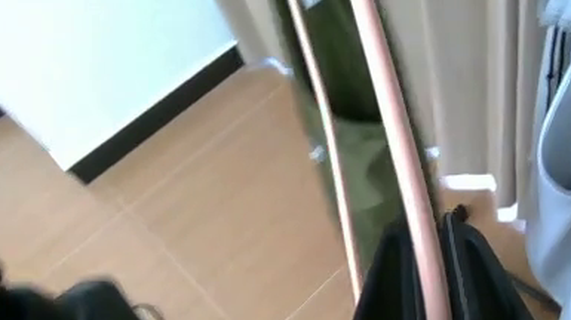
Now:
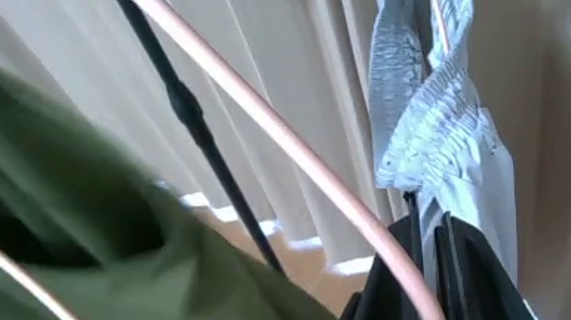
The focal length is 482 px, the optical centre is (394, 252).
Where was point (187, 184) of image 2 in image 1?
hidden
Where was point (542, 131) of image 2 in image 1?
out of view
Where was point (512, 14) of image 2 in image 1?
out of view
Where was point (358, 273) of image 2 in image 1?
[465, 190]
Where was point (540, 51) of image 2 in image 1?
out of view
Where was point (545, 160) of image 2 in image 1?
out of view
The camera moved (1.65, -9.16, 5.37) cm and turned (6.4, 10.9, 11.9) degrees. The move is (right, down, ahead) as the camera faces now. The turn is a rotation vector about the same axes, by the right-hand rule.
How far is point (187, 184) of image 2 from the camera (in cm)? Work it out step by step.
Same point in image 1: hidden, so can't triangulate
Depth ≈ 130.5 cm
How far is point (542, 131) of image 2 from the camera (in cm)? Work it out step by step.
Same point in image 1: out of view, so can't triangulate
Depth ≈ 73.1 cm
